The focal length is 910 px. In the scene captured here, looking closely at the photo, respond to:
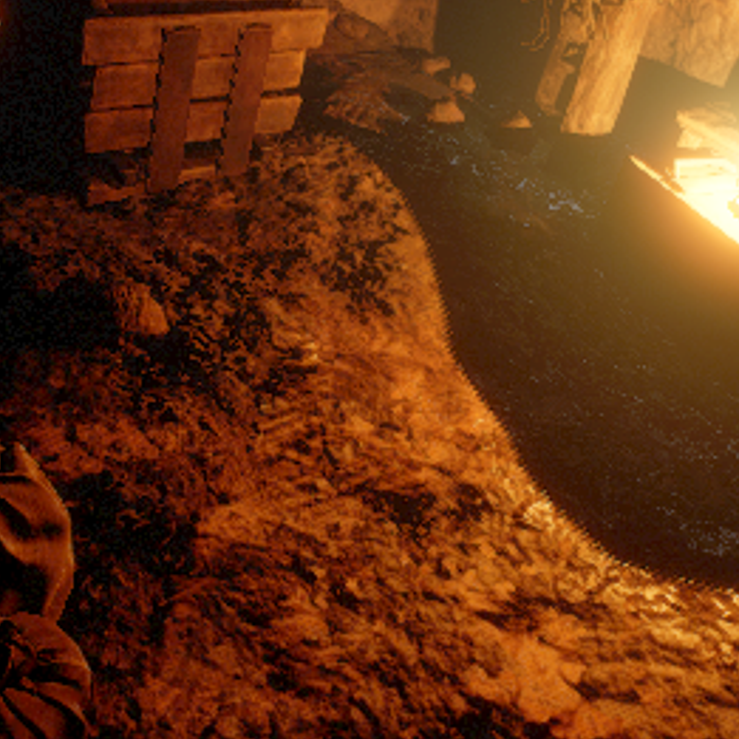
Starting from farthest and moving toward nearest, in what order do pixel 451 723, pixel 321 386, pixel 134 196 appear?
pixel 134 196, pixel 321 386, pixel 451 723

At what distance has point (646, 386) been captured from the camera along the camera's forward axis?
3.94 meters

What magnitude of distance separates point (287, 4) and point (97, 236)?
1.37m

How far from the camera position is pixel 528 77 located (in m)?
6.04

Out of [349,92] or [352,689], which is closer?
[352,689]

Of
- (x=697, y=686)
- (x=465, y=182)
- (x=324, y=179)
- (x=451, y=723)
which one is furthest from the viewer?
(x=465, y=182)

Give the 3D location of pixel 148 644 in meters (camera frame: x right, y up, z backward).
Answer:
(-0.58, -0.72, -2.54)

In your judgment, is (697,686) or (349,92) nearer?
(697,686)

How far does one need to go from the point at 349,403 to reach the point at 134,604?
43.1 inches

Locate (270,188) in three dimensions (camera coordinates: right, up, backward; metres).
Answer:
(-0.47, 0.89, -4.34)

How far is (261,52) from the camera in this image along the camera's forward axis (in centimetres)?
395

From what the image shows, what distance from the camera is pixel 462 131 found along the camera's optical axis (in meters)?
5.37

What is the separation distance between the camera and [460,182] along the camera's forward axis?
4712 millimetres

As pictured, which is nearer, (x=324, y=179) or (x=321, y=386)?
(x=321, y=386)

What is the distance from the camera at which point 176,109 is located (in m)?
3.89

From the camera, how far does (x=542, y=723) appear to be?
2545 millimetres

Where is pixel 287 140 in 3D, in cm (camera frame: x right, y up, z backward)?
(-42, 121, -466)

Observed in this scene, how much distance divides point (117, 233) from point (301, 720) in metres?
2.18

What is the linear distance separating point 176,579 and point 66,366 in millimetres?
847

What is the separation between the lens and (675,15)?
5.31 m

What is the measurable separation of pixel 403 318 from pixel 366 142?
4.49ft

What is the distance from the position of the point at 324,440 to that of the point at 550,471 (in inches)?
34.4

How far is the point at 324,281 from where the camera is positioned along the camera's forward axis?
392 cm
